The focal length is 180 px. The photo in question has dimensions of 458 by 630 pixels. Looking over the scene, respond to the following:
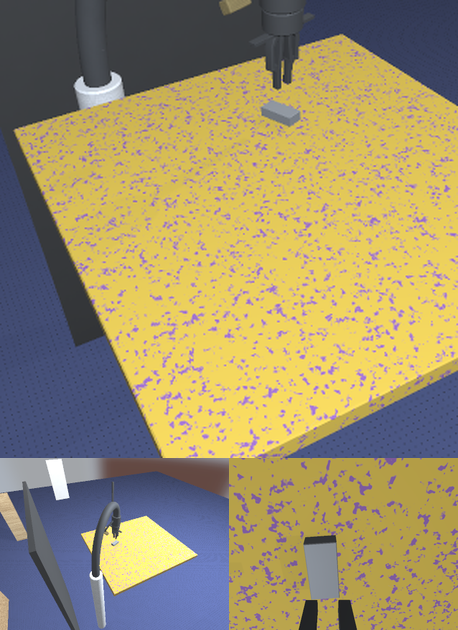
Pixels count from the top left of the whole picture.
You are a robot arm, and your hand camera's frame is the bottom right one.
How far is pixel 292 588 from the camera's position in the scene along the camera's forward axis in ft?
0.646

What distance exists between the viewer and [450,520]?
0.180 m

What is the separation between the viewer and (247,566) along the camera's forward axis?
18.1 cm

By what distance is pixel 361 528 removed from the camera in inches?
6.91

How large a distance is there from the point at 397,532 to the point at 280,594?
0.473ft

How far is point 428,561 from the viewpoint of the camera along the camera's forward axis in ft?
0.648

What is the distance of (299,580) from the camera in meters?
0.193

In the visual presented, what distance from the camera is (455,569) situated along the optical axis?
20.5cm

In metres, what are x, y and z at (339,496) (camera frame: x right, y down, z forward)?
(-0.004, -0.043, 0.161)

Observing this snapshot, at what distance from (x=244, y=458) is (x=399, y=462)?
12.7 centimetres

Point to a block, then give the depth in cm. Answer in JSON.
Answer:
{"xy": [322, 567], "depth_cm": 16.8}

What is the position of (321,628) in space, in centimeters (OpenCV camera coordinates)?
(-2.9, 10.9, 22.7)

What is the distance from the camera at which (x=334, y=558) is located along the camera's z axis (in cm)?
16.6

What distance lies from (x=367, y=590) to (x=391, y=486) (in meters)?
0.114
